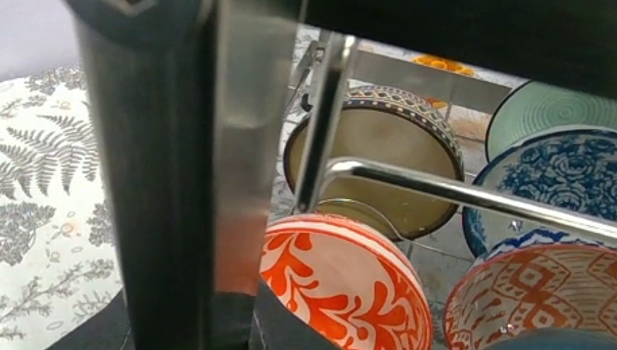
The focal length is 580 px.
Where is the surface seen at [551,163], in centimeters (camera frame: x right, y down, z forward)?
(14.1, -0.6, 37.2)

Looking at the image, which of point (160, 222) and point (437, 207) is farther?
point (437, 207)

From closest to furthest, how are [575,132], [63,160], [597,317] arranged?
[597,317] → [575,132] → [63,160]

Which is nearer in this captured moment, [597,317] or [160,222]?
[160,222]

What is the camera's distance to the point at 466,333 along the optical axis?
0.994 feet

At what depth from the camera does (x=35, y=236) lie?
41.7 cm

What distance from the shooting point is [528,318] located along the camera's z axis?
296 millimetres

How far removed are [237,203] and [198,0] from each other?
0.081 ft

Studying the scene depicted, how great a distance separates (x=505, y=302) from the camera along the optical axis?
30.2 centimetres

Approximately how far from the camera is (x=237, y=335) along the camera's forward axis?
0.09m

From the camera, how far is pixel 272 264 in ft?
0.98

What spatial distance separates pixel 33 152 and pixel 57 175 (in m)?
0.04

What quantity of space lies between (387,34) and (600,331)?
10.57 inches

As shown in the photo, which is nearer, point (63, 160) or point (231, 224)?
point (231, 224)

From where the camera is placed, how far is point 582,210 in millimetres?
369

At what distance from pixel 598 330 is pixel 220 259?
0.26 m

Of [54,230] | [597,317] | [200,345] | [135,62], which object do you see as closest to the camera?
[135,62]

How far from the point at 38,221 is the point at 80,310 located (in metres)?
0.09

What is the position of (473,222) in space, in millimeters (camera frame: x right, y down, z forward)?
(98, 30, 374)

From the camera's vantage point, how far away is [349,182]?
379 millimetres

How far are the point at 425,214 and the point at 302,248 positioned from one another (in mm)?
114

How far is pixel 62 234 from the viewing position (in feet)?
1.38

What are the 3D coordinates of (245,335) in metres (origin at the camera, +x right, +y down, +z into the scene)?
(-0.010, 0.025, 0.090)
